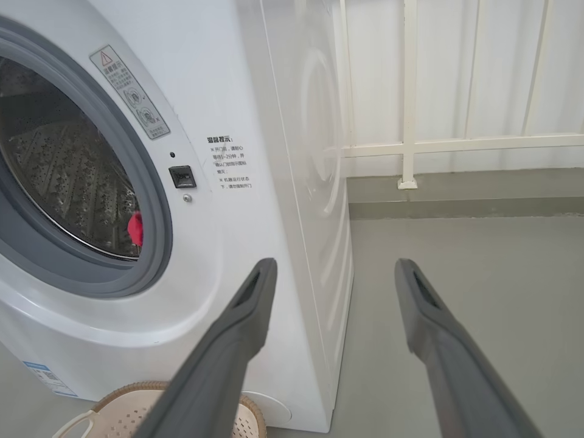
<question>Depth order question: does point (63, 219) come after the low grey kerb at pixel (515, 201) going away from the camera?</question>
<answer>No</answer>
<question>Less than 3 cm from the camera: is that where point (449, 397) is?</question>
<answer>No</answer>
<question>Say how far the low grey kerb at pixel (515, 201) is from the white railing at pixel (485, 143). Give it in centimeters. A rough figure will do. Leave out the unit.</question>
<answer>25</answer>
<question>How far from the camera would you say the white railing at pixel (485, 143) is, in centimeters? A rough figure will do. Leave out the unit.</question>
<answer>108</answer>
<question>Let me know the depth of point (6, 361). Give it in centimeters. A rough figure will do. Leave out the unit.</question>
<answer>84</answer>
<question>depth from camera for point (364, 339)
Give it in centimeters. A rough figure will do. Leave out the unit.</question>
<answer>67</answer>
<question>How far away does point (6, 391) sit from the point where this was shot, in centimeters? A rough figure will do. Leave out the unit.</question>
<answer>74</answer>
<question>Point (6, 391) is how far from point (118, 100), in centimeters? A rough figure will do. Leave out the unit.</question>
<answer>88</answer>
